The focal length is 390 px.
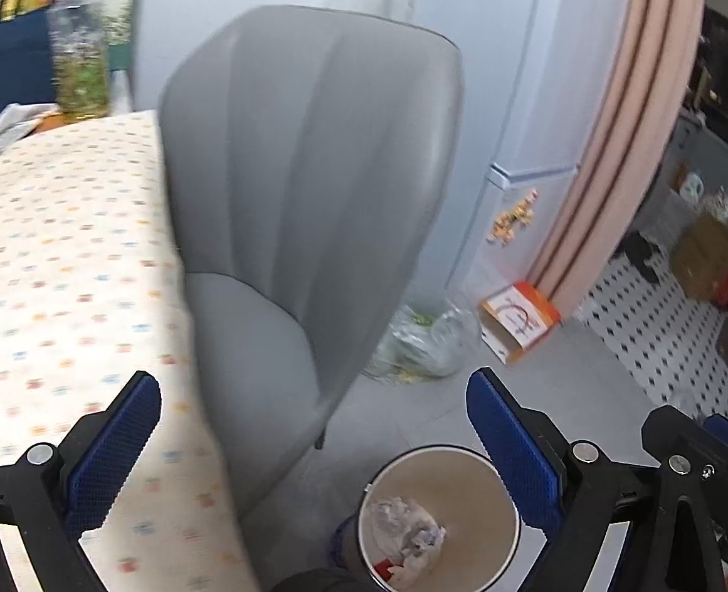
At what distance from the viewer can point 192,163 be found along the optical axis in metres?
0.540

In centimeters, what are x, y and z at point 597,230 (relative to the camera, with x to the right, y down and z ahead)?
(76.2, -19.1, 107.1)

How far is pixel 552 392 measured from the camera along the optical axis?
1151 mm

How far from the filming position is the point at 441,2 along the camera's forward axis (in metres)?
0.751

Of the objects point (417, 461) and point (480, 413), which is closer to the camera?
point (480, 413)

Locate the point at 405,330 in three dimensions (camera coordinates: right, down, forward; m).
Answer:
(0.108, 0.088, 0.993)

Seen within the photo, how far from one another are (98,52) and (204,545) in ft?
1.940

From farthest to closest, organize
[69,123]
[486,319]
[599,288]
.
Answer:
[599,288] > [486,319] > [69,123]

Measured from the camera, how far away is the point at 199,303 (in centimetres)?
60.2

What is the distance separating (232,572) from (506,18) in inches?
38.13

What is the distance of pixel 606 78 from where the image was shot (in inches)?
32.73

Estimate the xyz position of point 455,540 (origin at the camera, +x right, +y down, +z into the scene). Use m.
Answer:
(0.182, 0.449, 0.595)

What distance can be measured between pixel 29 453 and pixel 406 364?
101.6cm

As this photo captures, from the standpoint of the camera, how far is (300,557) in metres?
0.714

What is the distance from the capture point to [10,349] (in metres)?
0.169

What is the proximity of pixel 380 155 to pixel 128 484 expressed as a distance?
394 mm

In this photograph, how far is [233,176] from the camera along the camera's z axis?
1.839ft

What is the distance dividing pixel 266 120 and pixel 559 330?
1297 mm

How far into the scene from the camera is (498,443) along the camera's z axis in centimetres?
9.5

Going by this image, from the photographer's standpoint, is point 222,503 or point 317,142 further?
point 317,142

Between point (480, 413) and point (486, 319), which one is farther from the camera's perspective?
point (486, 319)

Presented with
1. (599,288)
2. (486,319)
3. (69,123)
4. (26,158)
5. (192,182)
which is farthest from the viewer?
(599,288)

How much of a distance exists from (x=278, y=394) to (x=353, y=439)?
0.495m
